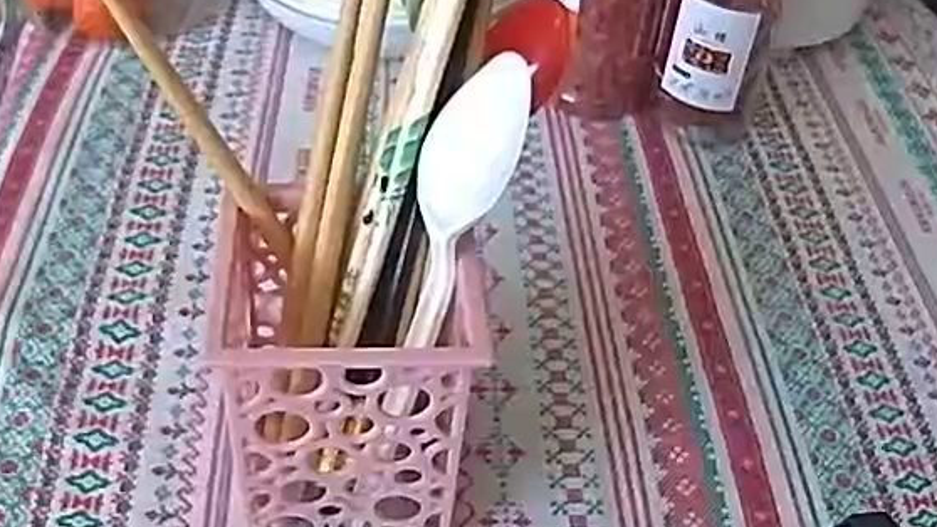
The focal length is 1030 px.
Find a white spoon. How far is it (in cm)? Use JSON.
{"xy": [471, 153], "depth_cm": 28.0}
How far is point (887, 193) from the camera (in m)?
0.50
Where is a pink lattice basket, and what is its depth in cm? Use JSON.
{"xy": [350, 440], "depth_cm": 29.5}
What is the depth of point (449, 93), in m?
0.30
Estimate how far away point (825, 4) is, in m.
0.55
